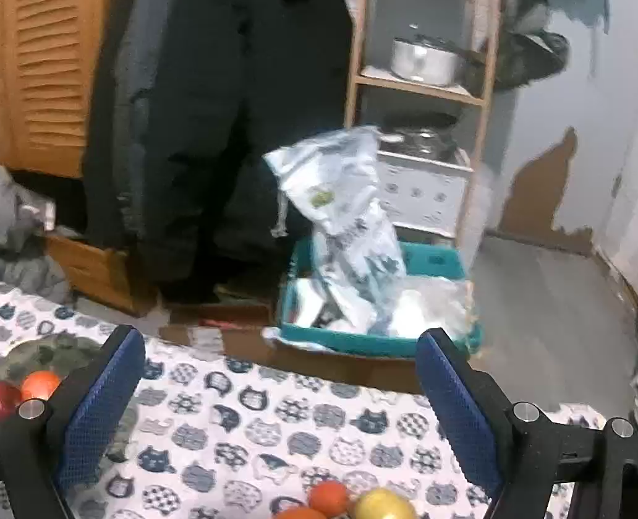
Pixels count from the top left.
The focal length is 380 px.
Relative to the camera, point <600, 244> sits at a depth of 1.541 m.
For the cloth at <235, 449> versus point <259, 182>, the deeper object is point <259, 182>.
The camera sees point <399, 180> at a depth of 0.785 m.
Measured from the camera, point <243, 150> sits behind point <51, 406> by 0.599 m.
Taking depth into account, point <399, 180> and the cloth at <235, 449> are 0.607 m apart.
